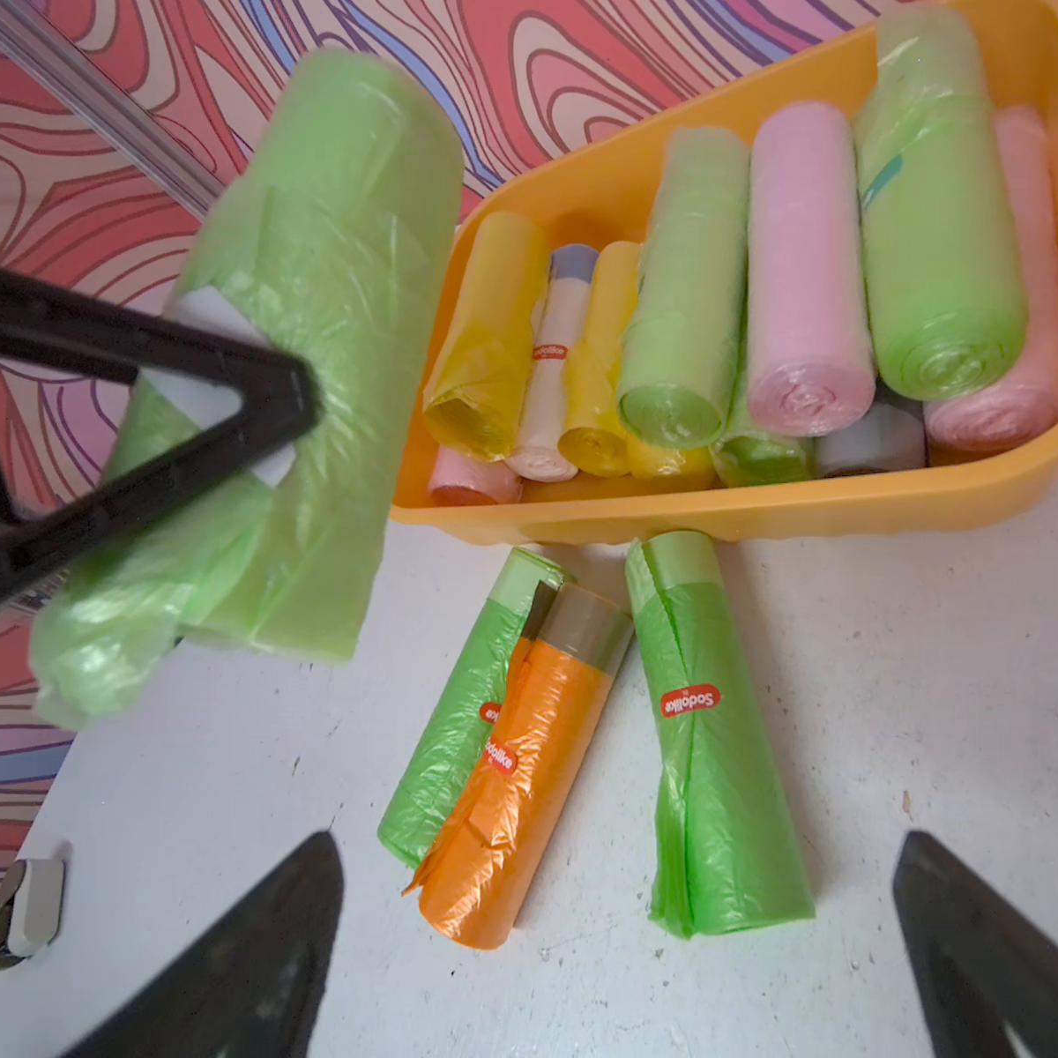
<question>Measure the width of the orange roll at x=477, y=872 from the image.</question>
<answer>About 1.7 inches.</answer>
<question>In terms of depth, which comes first from the camera: the orange roll at x=477, y=872 or the shallow orange-yellow plastic storage box?</question>
<answer>The orange roll is nearer the lens.</answer>
